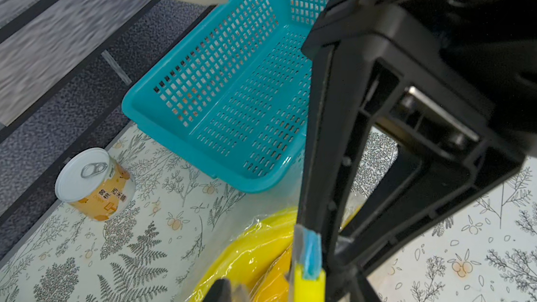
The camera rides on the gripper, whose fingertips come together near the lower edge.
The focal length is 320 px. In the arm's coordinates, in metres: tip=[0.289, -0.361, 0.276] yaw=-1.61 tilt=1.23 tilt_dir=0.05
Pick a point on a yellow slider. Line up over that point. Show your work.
Yellow slider: at (307, 297)
Going straight down, the gripper lands at: (287, 294)
Gap right in the image ≈ 0.006 m
Gap up in the image ≈ -0.002 m
Image right, in the arm's axes = (cos(yaw), sin(yaw)) = (cos(-1.61), sin(-1.61)) = (-0.039, -0.999)
Image up, in the arm's axes = (-sin(yaw), cos(yaw)) = (0.999, -0.039)
Move = gap right × image right + gap up × image up = 0.006 × (-0.039, -0.999) + (-0.002) × (0.999, -0.039) = (-0.002, -0.006) m
New position = tip + move = (0.289, -0.361) + (-0.002, -0.006) = (0.287, -0.367) m
Distance to move = √((-0.002)² + (-0.006)²) = 0.006 m
Lined up to begin with (within 0.02 m)? 0.006 < 0.02, so yes
